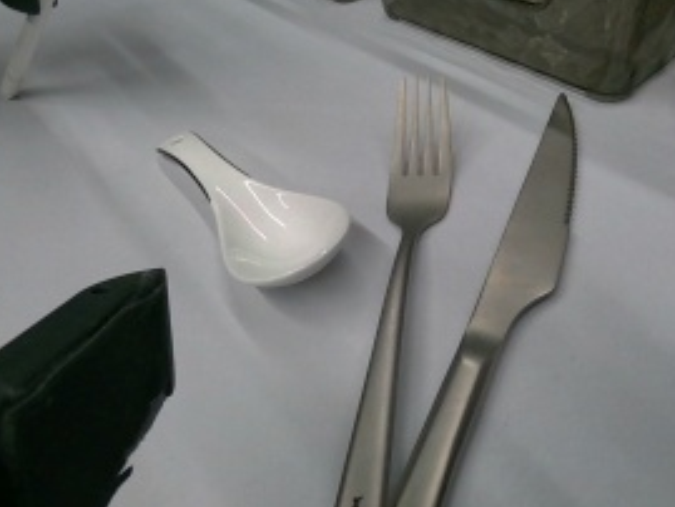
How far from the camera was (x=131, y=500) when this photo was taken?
15.4 cm

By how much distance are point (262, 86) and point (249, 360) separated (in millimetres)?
159

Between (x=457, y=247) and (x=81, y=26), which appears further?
(x=81, y=26)

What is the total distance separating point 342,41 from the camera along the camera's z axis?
0.948 ft

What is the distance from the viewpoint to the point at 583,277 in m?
0.162

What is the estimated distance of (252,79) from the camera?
0.286m

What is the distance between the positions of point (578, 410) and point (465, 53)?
17.9 centimetres

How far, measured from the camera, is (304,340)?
17.3cm

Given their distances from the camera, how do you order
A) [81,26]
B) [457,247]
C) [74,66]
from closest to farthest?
[457,247] → [74,66] → [81,26]

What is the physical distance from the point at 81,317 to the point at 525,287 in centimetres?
12.6

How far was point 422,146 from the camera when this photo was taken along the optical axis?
0.718 ft

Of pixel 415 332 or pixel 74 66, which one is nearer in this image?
pixel 415 332

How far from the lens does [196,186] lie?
238 millimetres

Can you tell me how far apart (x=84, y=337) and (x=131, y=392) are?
0.012 m

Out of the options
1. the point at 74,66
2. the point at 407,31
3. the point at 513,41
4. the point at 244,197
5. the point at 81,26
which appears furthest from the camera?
the point at 81,26

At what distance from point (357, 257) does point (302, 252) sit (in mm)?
22

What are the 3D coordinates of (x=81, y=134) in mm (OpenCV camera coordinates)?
(-132, -62, 290)

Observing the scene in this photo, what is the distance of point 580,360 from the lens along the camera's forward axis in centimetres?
14.6

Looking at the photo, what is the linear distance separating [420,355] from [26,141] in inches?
9.87

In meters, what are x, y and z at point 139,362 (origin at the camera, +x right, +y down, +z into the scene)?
(-0.028, 0.015, 0.078)

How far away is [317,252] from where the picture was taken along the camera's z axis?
17.4 centimetres

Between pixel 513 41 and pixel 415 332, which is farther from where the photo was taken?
pixel 513 41

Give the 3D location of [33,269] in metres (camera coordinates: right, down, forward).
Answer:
(-0.122, 0.006, 0.229)
